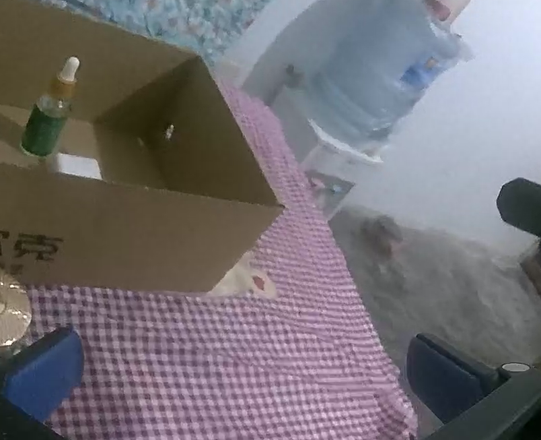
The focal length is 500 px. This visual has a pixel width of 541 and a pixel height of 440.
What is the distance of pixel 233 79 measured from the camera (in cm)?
126.5

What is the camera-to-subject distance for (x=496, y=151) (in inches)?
73.10

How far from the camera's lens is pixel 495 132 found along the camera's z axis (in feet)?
5.799

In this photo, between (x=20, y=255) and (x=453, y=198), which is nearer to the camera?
(x=20, y=255)

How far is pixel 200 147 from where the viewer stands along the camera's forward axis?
0.456 metres

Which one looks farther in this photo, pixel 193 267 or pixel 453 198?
pixel 453 198

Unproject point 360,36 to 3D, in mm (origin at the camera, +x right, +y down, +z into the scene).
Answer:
(222, -446, 1169)

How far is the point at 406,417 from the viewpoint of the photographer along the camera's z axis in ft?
1.469

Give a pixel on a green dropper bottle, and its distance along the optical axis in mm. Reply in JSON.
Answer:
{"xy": [50, 113], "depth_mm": 373}

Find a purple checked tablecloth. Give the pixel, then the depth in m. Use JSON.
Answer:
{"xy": [217, 366], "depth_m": 0.376}

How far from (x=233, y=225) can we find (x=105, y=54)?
0.700 ft

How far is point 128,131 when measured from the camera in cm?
51.0

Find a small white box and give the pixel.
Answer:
[78,165]

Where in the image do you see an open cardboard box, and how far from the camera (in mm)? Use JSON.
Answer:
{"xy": [136, 231], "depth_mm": 324}

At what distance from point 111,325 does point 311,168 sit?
0.951 meters

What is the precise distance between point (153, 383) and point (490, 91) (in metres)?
1.613

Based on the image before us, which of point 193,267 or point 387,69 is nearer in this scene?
point 193,267

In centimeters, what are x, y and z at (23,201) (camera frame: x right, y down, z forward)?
(-13.9, -1.1, 26.2)

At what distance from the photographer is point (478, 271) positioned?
7.271 ft

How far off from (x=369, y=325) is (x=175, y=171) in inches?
10.37

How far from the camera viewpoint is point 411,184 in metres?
1.800
